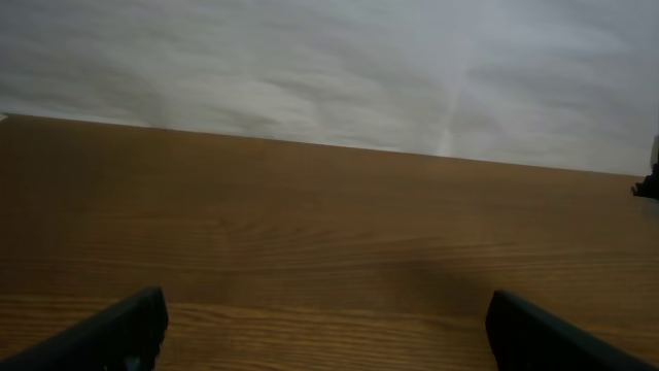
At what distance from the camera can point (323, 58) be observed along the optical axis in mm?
564

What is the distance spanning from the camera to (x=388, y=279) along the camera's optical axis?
13.76 inches

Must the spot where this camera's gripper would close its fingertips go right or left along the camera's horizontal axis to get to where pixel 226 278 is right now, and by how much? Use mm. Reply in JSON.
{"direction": "left", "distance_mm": 95}

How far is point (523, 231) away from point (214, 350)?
1.369ft

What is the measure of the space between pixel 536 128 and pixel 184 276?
2.147ft

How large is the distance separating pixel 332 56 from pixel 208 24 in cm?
20.6

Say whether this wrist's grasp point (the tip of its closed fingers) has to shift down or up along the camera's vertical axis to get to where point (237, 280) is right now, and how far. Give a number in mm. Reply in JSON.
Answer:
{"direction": "down", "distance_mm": 57}

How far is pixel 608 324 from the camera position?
0.332 meters

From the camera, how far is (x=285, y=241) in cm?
38.0

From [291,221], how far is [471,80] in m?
0.413

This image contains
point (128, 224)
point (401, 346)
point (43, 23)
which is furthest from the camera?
point (43, 23)

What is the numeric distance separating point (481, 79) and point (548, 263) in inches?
13.16

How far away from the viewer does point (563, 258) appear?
0.415 m

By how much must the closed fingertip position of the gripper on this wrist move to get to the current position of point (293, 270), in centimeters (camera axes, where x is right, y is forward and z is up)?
(-3.1, 24.7, -5.1)

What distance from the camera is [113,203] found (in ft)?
1.324

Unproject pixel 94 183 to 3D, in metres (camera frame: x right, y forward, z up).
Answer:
(-0.300, 0.432, 0.003)

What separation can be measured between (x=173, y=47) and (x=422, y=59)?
0.419 m

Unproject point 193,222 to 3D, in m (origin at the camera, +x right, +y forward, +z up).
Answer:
(-0.154, 0.392, -0.042)

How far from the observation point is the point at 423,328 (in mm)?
302

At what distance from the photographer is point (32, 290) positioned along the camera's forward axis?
289mm

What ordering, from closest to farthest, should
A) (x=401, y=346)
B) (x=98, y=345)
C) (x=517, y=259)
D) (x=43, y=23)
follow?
(x=98, y=345) → (x=401, y=346) → (x=517, y=259) → (x=43, y=23)

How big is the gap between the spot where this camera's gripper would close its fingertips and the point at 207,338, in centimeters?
21.6

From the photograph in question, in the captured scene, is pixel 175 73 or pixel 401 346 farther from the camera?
pixel 175 73

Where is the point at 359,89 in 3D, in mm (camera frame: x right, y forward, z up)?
(65, 591, 172)

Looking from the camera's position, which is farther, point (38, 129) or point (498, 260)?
point (38, 129)

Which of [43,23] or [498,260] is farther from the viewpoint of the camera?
[43,23]

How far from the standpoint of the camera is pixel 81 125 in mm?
576
